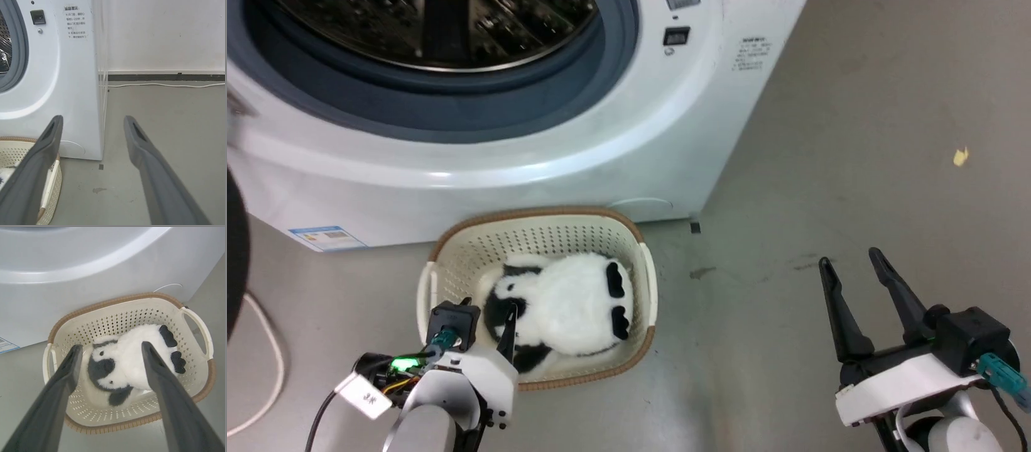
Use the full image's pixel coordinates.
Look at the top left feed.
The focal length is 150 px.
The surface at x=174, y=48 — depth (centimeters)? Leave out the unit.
80.9

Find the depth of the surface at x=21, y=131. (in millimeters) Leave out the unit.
444

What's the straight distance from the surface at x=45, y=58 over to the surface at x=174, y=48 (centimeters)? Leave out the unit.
71.2

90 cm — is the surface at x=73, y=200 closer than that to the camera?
yes

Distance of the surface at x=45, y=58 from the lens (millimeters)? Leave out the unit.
292

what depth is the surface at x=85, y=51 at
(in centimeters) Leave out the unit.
26.5

